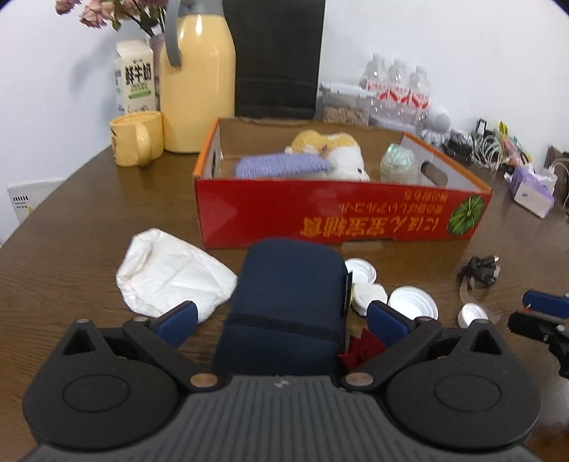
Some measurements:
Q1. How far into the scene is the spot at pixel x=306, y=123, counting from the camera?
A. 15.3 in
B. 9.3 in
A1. A. 15.3 in

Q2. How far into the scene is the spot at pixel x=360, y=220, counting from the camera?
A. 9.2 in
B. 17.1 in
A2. A. 9.2 in

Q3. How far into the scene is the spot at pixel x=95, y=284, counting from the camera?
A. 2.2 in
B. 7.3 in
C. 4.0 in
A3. B. 7.3 in

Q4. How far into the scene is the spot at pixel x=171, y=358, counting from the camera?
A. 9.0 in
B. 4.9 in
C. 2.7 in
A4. C. 2.7 in

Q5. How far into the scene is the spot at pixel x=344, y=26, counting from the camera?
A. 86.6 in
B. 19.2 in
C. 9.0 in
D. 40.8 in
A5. B. 19.2 in

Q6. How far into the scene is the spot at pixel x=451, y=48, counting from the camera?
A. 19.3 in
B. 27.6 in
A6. A. 19.3 in

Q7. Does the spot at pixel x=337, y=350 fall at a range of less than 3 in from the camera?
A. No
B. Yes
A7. A. No

